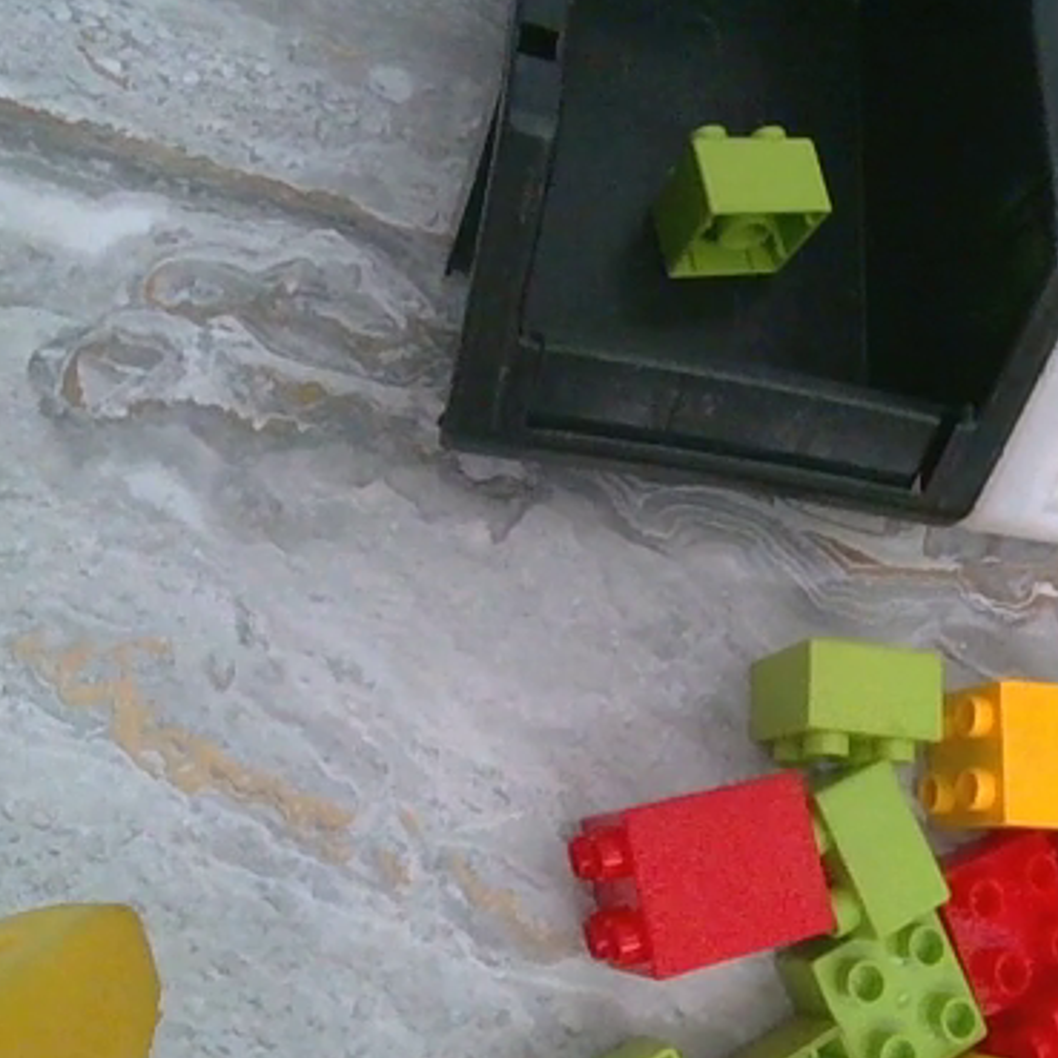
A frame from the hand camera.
### If a marble started at the small red plastic brick seen at <703, 875> and rolled straight toward the right edge of the photo, would it cross the photo's centre line?
no

### Which direction, right or left, would a camera pan that heads away from the small red plastic brick seen at <703, 875>?
left

